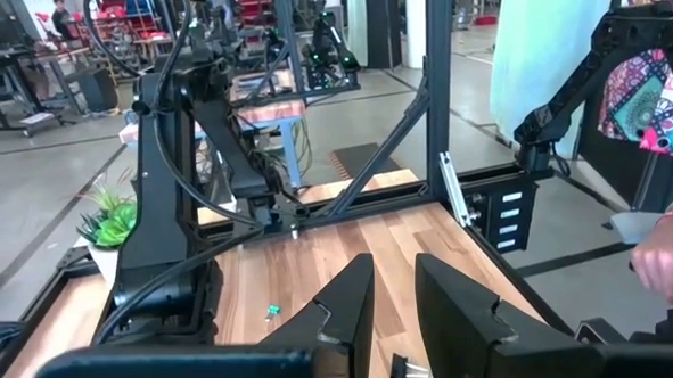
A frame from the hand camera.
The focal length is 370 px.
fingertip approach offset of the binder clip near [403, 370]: 26 cm.
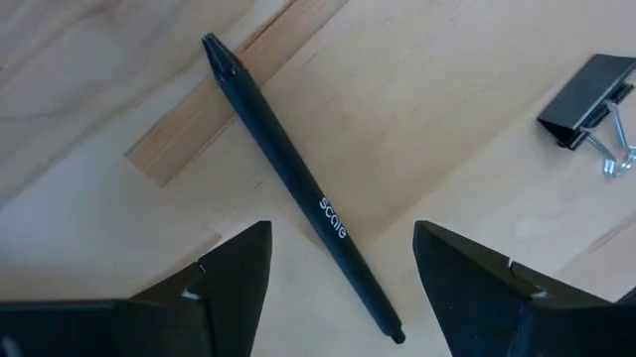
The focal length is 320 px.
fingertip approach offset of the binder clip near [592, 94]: 3 cm.
